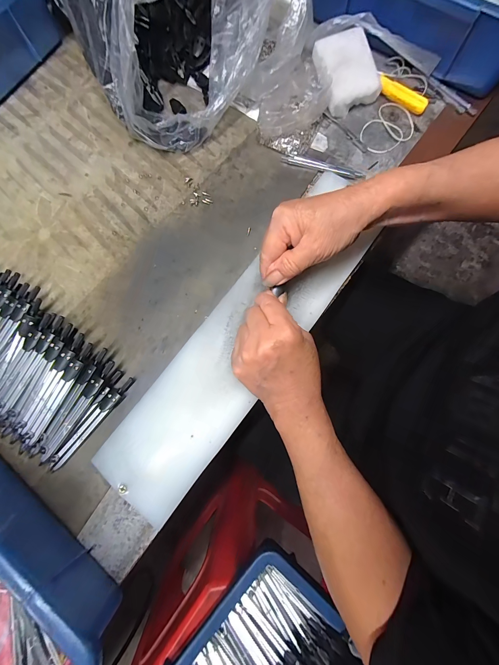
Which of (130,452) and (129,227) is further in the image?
(129,227)

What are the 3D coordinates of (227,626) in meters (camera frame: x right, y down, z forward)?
(-0.028, 0.363, 0.337)

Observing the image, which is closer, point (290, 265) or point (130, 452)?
point (290, 265)

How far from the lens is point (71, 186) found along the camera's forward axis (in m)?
0.338

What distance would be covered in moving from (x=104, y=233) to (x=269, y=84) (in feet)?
0.881

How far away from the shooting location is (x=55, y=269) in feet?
1.038

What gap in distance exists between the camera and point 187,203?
12.93 inches

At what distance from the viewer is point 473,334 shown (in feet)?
0.793

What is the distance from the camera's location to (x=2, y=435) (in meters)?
0.277

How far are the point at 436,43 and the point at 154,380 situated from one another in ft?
1.597

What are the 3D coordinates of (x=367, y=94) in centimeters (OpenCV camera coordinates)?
(14.2, -28.7, 32.7)

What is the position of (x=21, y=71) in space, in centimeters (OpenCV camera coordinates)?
(-30.0, -34.4, 35.8)

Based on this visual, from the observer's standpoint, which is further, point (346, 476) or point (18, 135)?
point (18, 135)

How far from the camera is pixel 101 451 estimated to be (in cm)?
26.5

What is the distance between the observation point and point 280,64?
318mm

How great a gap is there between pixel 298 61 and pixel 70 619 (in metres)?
0.566

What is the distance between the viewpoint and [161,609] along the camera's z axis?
59.9 centimetres

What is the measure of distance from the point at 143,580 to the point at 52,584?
57.5 centimetres

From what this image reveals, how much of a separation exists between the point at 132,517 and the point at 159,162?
397 mm

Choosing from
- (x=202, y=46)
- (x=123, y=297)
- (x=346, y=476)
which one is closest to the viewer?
(x=346, y=476)

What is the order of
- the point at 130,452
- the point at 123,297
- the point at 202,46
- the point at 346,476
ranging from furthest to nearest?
the point at 202,46 > the point at 123,297 > the point at 130,452 > the point at 346,476

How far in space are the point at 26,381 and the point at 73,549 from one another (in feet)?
0.525

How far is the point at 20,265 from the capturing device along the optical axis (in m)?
0.318
